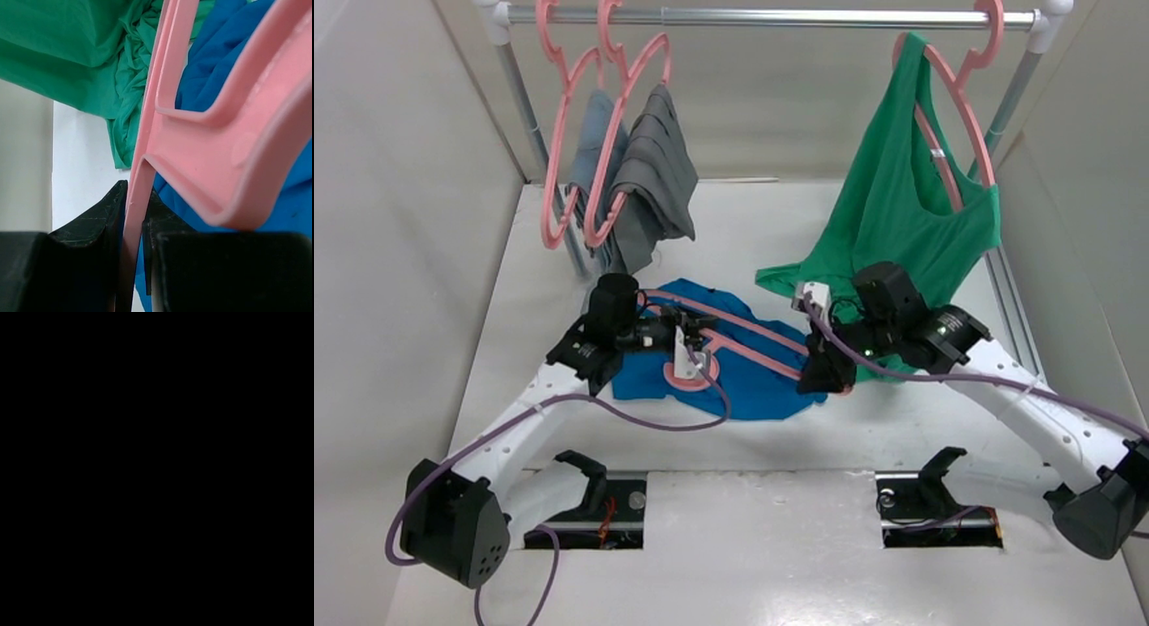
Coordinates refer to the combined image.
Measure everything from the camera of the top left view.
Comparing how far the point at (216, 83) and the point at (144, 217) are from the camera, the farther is the point at (216, 83).
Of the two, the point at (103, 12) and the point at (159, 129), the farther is the point at (103, 12).
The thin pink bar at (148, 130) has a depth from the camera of 98 millimetres.
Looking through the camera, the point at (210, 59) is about 303 millimetres away.
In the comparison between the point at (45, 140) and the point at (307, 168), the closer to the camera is the point at (307, 168).
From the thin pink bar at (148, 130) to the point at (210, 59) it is 240 millimetres.
